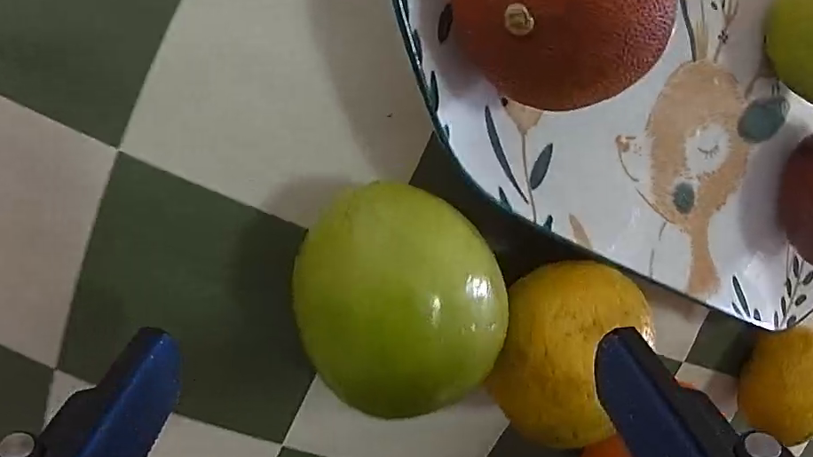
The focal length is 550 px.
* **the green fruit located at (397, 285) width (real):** 49 mm
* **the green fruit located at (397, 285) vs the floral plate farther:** The floral plate
